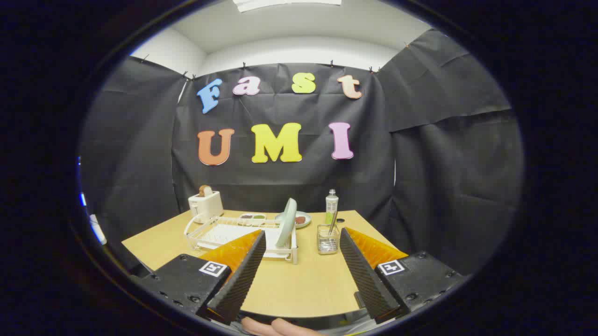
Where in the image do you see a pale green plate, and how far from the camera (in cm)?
(286, 222), 41.7 cm

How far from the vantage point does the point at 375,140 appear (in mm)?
988

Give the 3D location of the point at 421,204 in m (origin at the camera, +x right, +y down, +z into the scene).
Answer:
(0.725, 0.231, 0.688)

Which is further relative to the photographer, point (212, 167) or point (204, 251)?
point (212, 167)

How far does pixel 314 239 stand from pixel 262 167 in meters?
0.63

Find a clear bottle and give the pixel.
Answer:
(331, 206)

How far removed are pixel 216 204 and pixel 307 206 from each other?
0.59 m

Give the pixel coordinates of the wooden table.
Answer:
(299,284)

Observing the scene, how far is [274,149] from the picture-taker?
97.4 cm

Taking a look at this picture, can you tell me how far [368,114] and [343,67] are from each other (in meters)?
0.57

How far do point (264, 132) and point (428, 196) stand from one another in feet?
3.75

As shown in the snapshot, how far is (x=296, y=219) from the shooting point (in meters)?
0.73

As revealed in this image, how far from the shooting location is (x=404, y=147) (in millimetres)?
850

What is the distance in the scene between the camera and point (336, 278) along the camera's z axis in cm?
30.3

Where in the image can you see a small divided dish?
[252,217]

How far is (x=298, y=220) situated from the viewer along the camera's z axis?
712 mm

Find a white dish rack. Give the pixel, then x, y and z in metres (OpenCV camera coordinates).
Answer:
[219, 234], at (-0.352, 0.305, 0.508)

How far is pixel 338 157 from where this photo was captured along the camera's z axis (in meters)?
0.99

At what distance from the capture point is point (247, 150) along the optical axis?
95.6cm

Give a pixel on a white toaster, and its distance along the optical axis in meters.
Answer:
(205, 206), 0.617 meters

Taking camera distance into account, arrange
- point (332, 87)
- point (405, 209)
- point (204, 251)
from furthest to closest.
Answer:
point (332, 87)
point (405, 209)
point (204, 251)

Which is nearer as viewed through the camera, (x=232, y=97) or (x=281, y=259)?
(x=281, y=259)

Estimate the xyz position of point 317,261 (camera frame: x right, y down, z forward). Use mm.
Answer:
(47, 331, 400)
